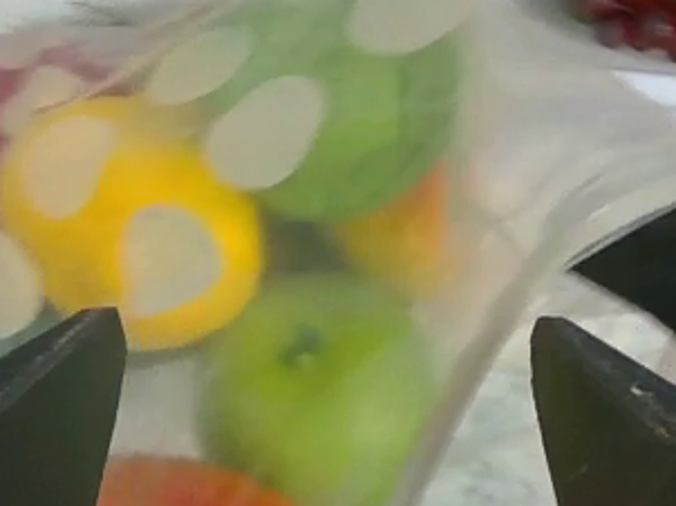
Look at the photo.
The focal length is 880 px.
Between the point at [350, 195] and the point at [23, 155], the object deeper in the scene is the point at [23, 155].
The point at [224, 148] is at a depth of 213 millimetres.
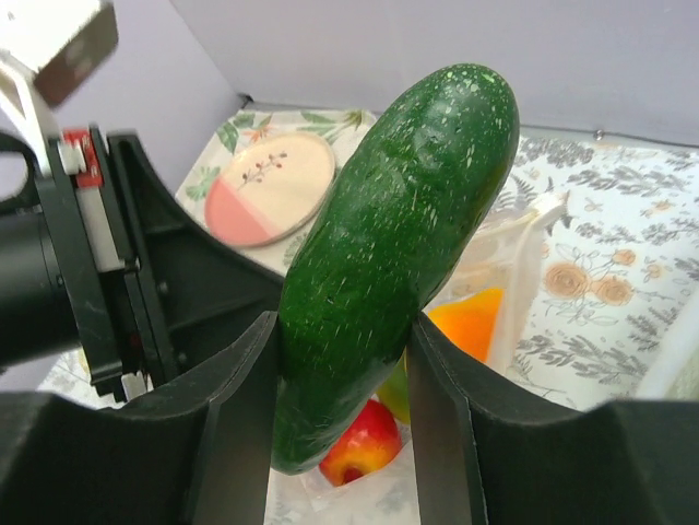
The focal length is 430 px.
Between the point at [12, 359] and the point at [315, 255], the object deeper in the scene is the point at [12, 359].
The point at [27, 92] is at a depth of 144 millimetres.
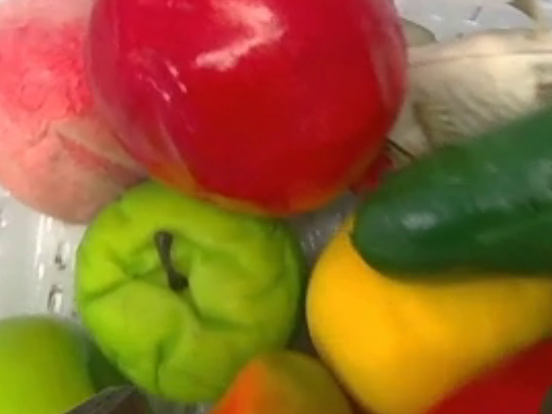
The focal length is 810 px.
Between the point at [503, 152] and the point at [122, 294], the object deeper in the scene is the point at [122, 294].
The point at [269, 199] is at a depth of 193 millimetres.
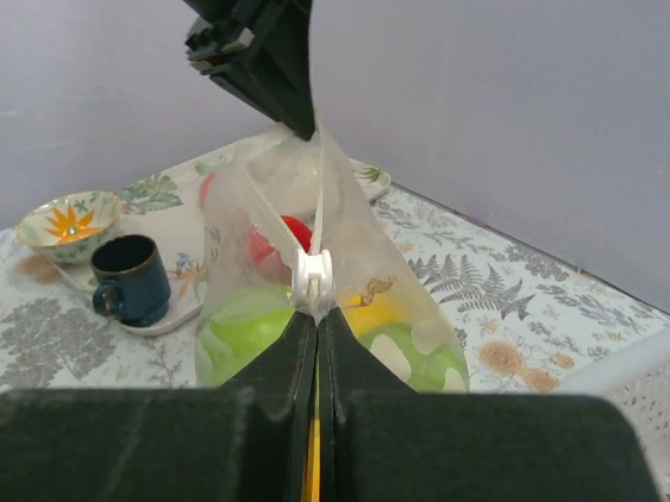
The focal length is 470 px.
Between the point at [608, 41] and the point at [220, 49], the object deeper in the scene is the point at [608, 41].
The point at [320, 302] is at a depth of 129 millimetres.
